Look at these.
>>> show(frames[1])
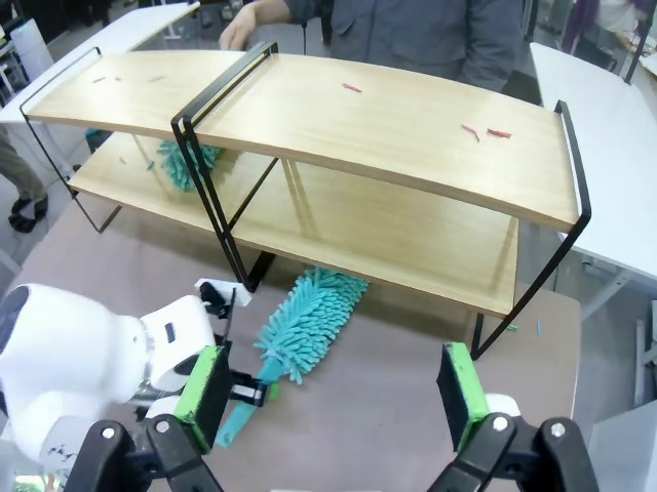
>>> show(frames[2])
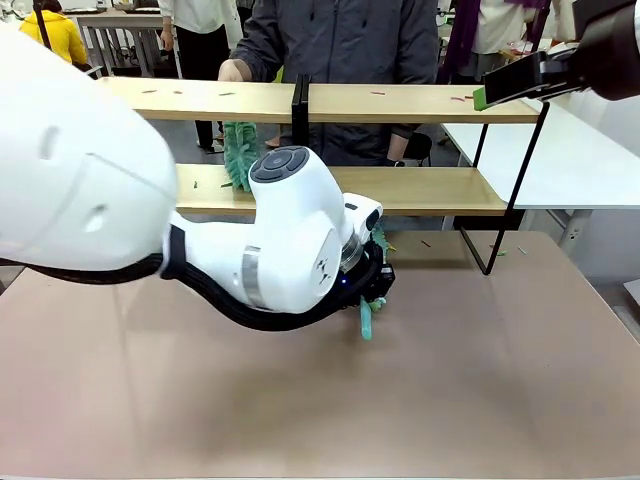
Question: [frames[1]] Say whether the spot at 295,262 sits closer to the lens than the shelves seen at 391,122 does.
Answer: No.

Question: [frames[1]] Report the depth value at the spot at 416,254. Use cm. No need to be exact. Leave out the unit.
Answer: 48

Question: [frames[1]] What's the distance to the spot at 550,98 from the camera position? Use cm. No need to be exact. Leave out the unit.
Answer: 96

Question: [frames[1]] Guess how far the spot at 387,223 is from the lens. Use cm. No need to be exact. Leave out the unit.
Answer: 51

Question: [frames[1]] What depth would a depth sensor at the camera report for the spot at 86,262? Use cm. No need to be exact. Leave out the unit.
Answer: 69

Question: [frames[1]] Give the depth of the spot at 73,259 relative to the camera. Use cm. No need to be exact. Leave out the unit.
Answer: 70

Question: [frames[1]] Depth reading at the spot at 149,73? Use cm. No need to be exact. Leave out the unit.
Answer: 47

